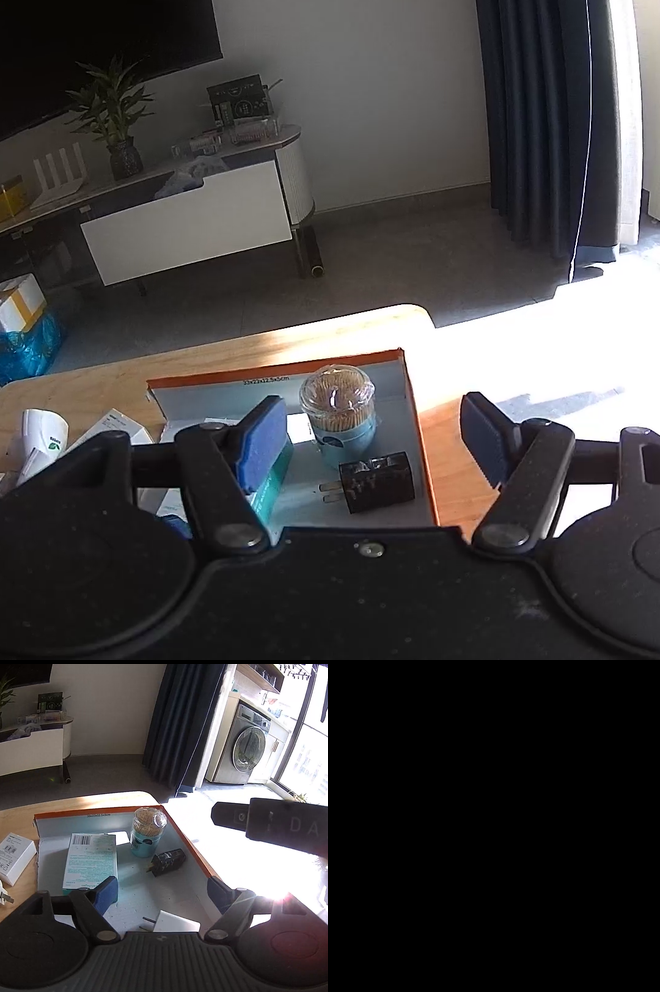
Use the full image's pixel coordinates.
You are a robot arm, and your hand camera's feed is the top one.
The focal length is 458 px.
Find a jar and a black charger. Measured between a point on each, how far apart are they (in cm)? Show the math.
Jar: at (337, 402), depth ≈ 28.3 cm
Black charger: at (375, 482), depth ≈ 26.5 cm
Gap in the image plane ≈ 5.3 cm
Depth gap = 28.3 - 26.5 = 1.8 cm
Distance = √(gap in the image plane² + depth gap²) = √(5.3² + 1.8²) = 5.6 cm
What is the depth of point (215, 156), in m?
1.169
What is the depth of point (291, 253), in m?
1.573
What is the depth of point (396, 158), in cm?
159.1
